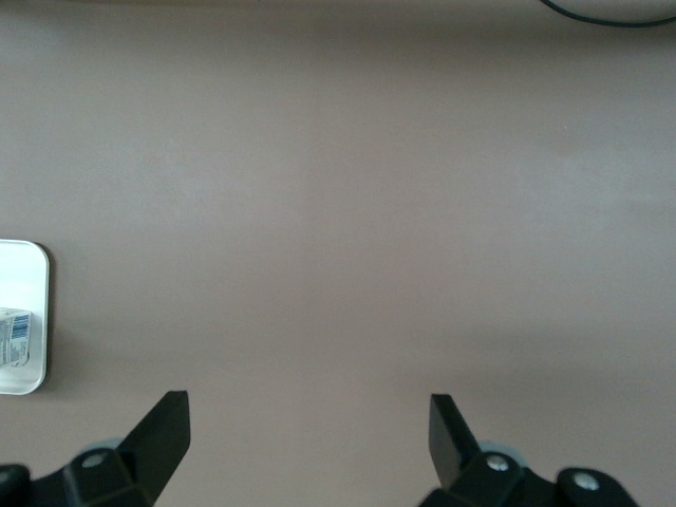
<question>Give me the range from the camera to the point at (91,367).
[a] 883 mm
[b] 585 mm</question>
<answer>b</answer>
<question>How far does the camera sit from the point at (202,453)?
[a] 318 mm
[b] 589 mm</question>
<answer>b</answer>
<question>depth of the point at (358,79)
[a] 558 mm
[b] 927 mm
[c] 336 mm
[d] 202 mm</question>
<answer>a</answer>
<question>Determine whether the point at (131,226) is positioned at a distance of less than 800 mm from the camera.
[a] No
[b] Yes</question>
<answer>b</answer>
<question>Where along the depth axis is the point at (233,482), counting from the camera?
[a] 591 mm
[b] 1034 mm
[c] 1809 mm
[d] 338 mm</question>
<answer>a</answer>
<question>What is the distance between the camera and the point at (593,23)?
[a] 1070 mm
[b] 2085 mm
[c] 549 mm</question>
<answer>c</answer>
